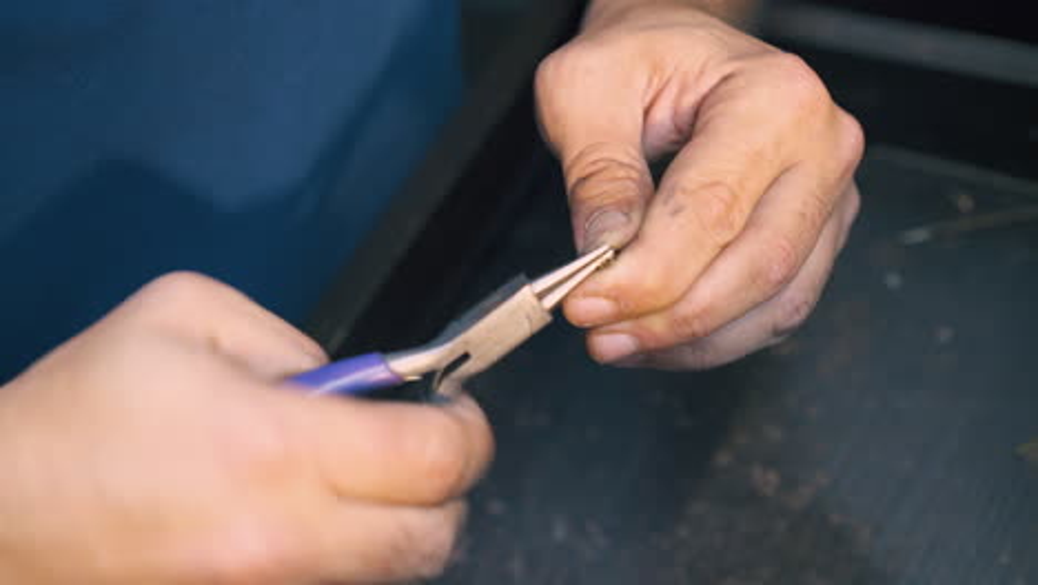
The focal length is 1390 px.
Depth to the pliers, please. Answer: I'd say 33.4 centimetres.
